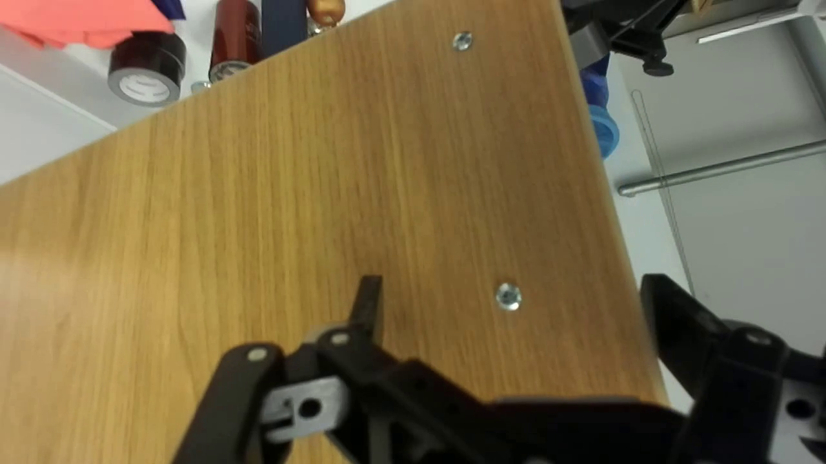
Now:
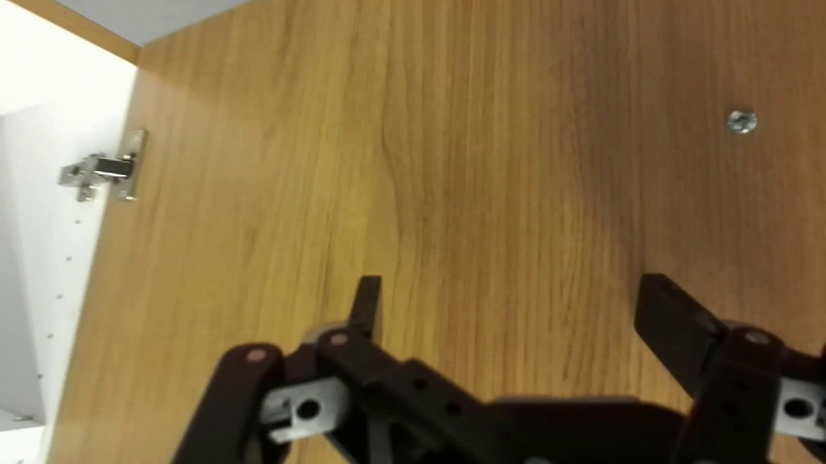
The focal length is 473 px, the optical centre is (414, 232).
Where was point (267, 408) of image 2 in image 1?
on the gripper
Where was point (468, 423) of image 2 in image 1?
on the gripper
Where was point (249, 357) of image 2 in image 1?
on the gripper
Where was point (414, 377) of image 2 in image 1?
on the gripper
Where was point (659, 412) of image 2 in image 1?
on the gripper
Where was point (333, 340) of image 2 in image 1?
on the gripper
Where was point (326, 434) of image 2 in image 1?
on the gripper
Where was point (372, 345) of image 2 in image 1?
on the gripper
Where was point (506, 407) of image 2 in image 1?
on the gripper
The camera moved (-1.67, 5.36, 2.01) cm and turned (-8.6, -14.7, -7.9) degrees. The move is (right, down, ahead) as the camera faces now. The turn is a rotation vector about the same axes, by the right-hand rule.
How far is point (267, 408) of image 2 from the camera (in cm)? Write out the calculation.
Same point in image 1: it moves with the camera, so can't triangulate
Estimated depth ≈ 10.1 cm
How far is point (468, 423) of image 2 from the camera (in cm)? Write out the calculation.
Same point in image 1: it moves with the camera, so can't triangulate
Estimated depth ≈ 8.1 cm
